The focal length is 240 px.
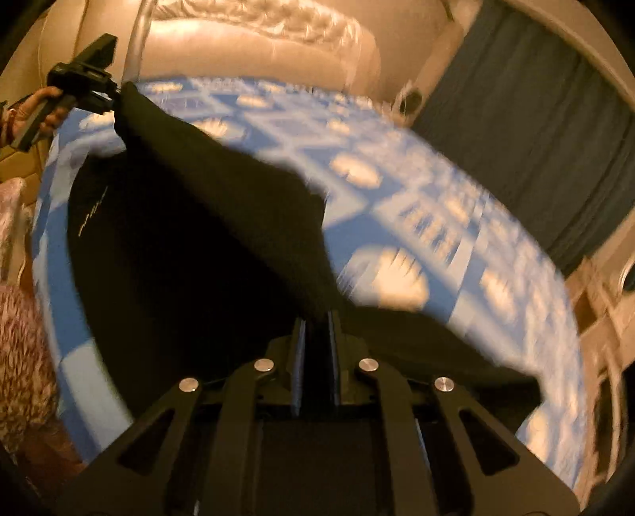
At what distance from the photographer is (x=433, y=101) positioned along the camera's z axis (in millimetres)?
2133

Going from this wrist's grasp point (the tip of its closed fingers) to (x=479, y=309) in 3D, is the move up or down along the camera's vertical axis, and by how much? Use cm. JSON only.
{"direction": "down", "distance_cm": 6.1}

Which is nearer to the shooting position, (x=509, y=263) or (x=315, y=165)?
(x=315, y=165)

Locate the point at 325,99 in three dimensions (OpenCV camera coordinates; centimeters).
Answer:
(4.1, -77.3, 102.3)

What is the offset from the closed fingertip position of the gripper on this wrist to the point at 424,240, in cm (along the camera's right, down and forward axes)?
(20.9, -6.8, 31.6)

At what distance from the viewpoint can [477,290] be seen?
40.9cm

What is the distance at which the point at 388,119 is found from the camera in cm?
142.2

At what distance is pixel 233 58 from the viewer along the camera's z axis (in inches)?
27.99

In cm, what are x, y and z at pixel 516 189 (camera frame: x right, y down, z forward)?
(215.3, -72.0, 190.5)

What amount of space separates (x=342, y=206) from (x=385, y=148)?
532 mm

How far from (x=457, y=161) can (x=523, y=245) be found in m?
1.768

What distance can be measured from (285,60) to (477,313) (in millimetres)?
1240

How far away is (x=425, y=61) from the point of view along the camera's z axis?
1.951 meters

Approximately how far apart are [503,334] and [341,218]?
0.389m

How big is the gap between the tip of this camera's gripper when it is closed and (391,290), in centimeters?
21.0

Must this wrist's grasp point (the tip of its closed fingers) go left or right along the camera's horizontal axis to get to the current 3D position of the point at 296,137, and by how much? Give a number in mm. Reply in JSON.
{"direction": "left", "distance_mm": 51}

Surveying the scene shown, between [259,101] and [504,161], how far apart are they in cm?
255.4

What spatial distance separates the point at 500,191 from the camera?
6.683 feet

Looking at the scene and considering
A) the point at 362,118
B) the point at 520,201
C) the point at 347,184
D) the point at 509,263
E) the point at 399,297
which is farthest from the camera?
the point at 520,201

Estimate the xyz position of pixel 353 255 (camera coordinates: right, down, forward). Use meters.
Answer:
(0.049, -0.001, 0.331)

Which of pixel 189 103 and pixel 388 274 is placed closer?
pixel 388 274

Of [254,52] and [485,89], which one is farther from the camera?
[485,89]

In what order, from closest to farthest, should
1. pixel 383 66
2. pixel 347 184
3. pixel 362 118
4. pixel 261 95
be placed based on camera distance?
pixel 347 184, pixel 261 95, pixel 362 118, pixel 383 66

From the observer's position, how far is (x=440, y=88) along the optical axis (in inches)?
79.31

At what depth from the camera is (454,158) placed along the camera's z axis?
2.251m

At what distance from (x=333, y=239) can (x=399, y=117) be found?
2.022 metres

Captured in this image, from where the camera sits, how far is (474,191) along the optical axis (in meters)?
1.037
